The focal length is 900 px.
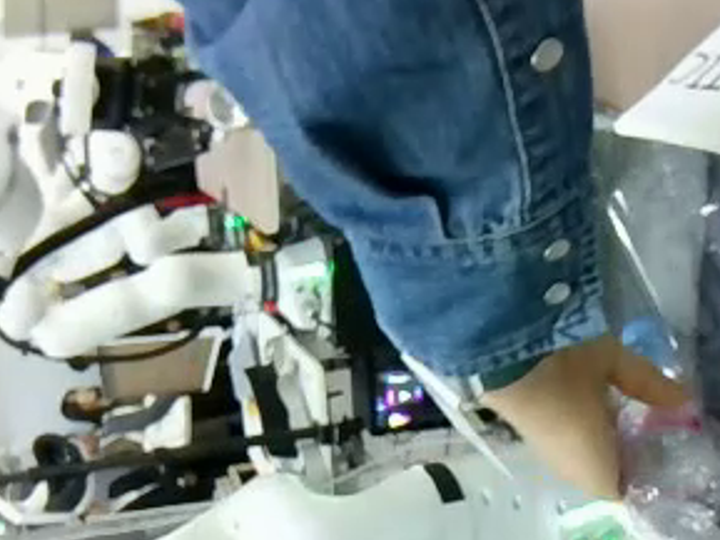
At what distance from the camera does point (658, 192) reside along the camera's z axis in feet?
1.699

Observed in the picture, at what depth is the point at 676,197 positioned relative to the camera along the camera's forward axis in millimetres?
510

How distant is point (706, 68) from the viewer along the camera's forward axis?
0.410 m

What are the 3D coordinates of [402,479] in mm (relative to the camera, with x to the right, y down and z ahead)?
(39, 202, 863)

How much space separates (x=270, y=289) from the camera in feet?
6.974

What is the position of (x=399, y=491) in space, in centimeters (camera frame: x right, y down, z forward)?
(3.6, 21.0, 84.8)

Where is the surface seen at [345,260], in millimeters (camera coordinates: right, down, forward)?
(-35, -23, 2027)

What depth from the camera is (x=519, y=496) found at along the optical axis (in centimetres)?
87.1

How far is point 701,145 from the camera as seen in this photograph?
367 mm

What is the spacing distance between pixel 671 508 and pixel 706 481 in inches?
1.46

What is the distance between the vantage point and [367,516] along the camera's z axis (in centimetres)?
81.9

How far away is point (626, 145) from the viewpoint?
0.510 metres

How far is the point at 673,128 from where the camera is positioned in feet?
1.274
